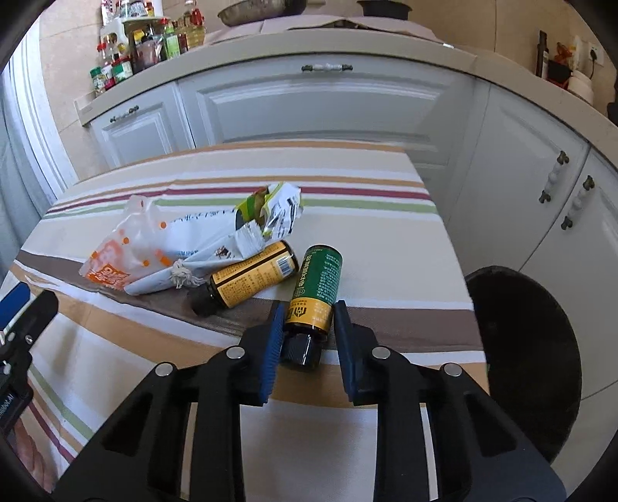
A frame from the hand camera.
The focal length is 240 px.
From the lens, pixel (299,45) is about 391 mm away.
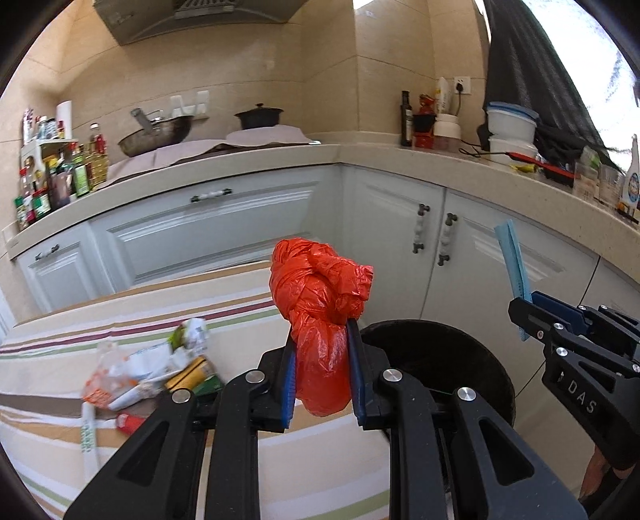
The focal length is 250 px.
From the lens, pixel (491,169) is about 311 mm away.
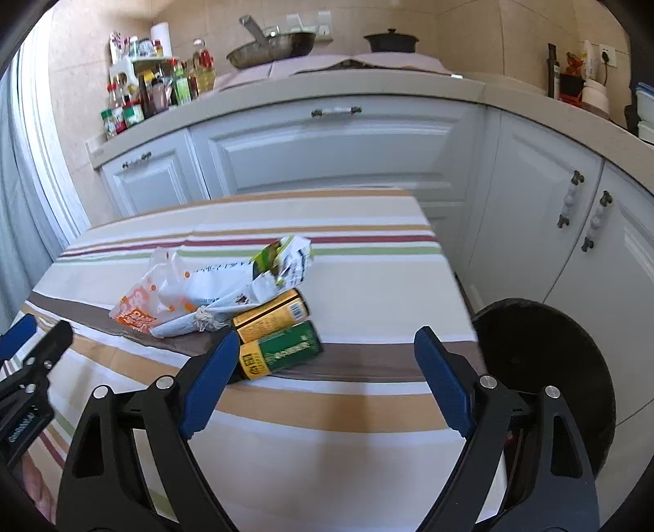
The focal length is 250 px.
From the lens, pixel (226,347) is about 97 mm away.
